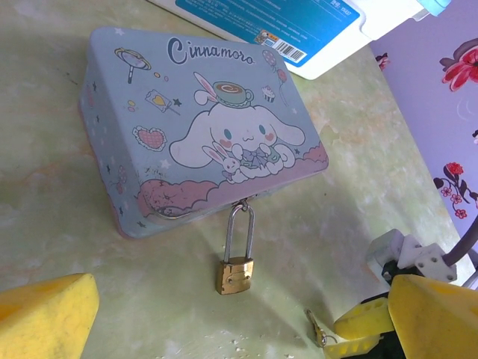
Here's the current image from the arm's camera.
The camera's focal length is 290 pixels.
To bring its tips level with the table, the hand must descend 0.142 m.
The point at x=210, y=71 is 0.075 m above the table.
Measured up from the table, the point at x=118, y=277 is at 0.000 m.
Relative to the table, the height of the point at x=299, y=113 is 0.075 m.
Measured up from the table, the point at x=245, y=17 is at 0.045 m.
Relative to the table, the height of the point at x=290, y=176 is 0.074 m.
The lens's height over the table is 0.224 m.
